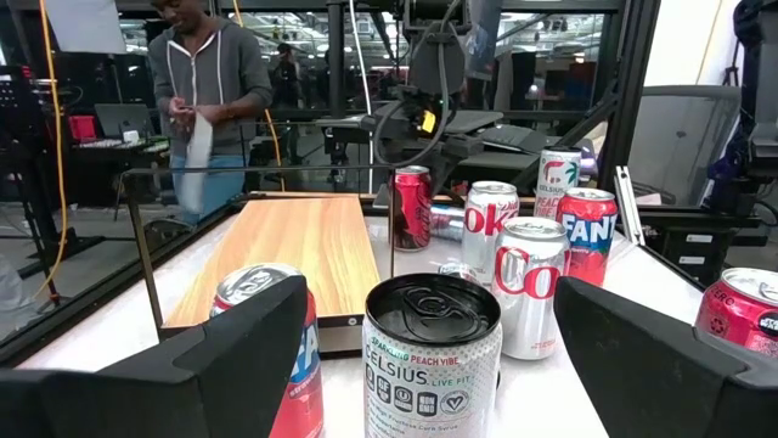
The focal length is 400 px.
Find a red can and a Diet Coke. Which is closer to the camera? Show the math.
Red can: pixel (738, 308), depth ~ 24.1 cm
Diet Coke: pixel (533, 247), depth ~ 32.1 cm
Comparison: 24.1 < 32.1
Closer: red can
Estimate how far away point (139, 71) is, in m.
2.93
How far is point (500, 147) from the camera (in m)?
1.07
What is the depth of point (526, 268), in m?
0.32
